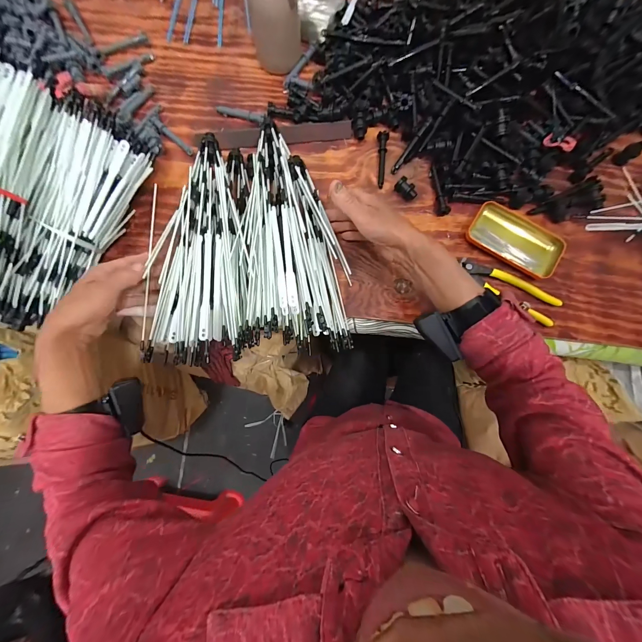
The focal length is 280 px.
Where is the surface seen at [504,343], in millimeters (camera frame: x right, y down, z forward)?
(208, 25, 313)

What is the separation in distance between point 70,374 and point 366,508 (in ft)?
1.164

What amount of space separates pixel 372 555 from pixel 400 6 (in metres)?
0.795

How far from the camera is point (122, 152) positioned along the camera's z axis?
0.394 m

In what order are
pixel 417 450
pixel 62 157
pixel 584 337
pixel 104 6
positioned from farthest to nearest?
pixel 104 6 > pixel 584 337 > pixel 62 157 > pixel 417 450

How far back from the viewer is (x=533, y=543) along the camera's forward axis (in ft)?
0.587

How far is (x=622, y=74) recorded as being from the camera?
0.500 m

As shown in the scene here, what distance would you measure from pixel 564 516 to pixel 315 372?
0.896 m

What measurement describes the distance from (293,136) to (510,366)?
1.615ft

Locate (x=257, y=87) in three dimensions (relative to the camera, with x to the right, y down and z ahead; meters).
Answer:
(-0.118, -0.435, 0.513)

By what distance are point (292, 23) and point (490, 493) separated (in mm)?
680

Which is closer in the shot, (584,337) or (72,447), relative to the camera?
(72,447)

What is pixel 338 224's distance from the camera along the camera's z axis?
466 mm

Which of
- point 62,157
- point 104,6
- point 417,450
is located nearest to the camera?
point 417,450

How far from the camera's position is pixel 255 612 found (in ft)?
0.520

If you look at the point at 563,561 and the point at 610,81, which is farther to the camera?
the point at 610,81

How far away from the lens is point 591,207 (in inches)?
17.84

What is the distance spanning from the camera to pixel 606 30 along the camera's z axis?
0.476 metres

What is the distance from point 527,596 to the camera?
136 millimetres

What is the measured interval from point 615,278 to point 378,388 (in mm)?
479

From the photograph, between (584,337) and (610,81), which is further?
(610,81)

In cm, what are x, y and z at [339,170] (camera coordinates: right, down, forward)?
(3.3, -26.3, 48.4)

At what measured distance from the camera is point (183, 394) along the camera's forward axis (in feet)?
3.596
